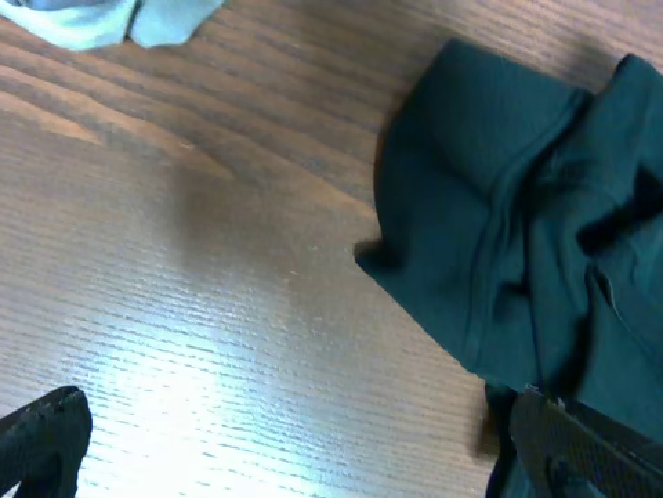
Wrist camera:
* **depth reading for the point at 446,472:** 230 mm
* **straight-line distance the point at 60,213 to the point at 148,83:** 71 mm
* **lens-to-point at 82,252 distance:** 195 mm
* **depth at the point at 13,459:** 68 mm
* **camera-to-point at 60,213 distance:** 193 mm
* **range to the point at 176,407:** 204 mm
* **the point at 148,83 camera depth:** 198 mm
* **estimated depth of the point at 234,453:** 210 mm
